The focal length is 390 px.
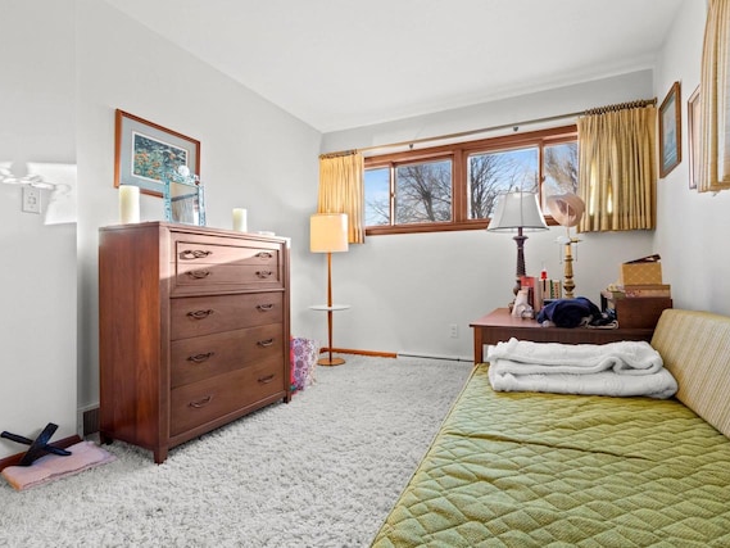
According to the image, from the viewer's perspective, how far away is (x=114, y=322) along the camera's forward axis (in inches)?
77.0

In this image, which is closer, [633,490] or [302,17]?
[633,490]

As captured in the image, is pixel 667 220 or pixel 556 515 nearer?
pixel 556 515

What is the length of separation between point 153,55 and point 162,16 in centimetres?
24

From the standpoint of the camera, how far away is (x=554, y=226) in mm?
3245

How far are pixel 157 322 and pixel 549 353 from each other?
1.67 metres

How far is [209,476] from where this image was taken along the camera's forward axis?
1.64 meters

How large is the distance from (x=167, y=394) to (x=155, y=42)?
7.14 ft

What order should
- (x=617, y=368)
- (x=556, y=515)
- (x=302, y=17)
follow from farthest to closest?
(x=302, y=17)
(x=617, y=368)
(x=556, y=515)

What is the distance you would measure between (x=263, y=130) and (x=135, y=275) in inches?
79.7

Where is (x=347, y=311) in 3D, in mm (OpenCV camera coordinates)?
(-182, 389, 4119)

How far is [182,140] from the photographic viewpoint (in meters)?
2.68

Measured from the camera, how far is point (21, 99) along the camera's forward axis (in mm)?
1803

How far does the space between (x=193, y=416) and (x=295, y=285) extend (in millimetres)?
1953

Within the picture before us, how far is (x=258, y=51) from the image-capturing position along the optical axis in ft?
9.06

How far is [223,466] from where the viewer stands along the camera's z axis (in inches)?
67.8

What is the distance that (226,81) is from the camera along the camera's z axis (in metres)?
3.05

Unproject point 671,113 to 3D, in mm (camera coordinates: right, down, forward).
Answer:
(1920, -1003, 2410)

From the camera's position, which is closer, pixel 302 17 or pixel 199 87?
pixel 302 17

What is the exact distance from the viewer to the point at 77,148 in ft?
6.96

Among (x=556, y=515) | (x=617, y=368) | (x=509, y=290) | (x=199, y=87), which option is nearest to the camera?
(x=556, y=515)

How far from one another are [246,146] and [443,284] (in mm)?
2083

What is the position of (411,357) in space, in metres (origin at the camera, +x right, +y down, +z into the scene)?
(0.45, 0.80, 3.77)
